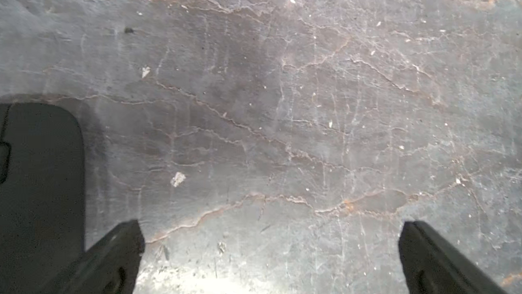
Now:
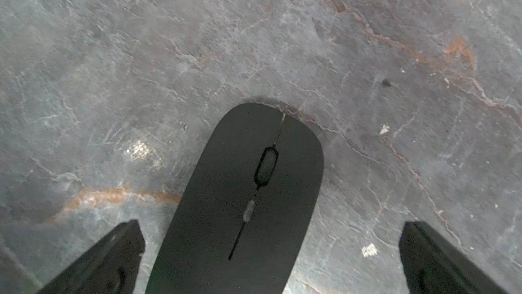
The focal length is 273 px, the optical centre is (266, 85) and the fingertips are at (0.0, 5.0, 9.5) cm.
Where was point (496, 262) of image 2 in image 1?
[281, 127]
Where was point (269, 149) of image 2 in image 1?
out of view
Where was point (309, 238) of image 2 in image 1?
[112, 204]
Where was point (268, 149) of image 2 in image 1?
out of view
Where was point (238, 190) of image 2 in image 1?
out of view
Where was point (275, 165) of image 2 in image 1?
[9, 157]
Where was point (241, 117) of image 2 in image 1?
out of view
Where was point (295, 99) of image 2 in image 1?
[35, 85]
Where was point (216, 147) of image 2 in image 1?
out of view
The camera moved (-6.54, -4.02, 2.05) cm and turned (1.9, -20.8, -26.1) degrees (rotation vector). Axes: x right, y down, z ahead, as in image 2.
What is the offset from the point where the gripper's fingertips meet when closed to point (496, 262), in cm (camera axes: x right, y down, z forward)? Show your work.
Same point in image 1: (281, 127)
Lens distortion: small
Without the rotation = (281, 127) rotated by (-1.9, 20.8, 26.1) degrees = (359, 166)
Shift in x = 359 - 496 = -137 px
Pixels from centre = 359 - 266 = 93 px
Depth = (focal length · move right - pixels from centre · move ahead) / shift = (273 · (-6.54) - 93 · 2.05) / (-137) = (-1785.42 - 190.65) / (-137) = -1976.07 / (-137) = 14.4 cm
Right of the camera ≈ 12.1 cm
Down from the camera ≈ 8.7 cm
From the fingertips = (right, down, depth) - fingertips = (12.1, 8.7, 14.4) - (0.0, 5.0, 9.5) = (12.1, 3.7, 4.9) cm
Is that point where the fingertips would close? no
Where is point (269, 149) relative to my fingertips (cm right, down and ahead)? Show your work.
Same point in image 1: out of view, so can't triangulate
Depth ≈ 12.2 cm
Right of the camera ≈ 0.1 cm
Down from the camera ≈ 2.7 cm
From the fingertips = (right, down, depth) - fingertips = (0.1, 2.7, 12.2) - (0.0, 5.0, 9.5) = (0.1, -2.3, 2.7) cm
Is that point where the fingertips would close? no
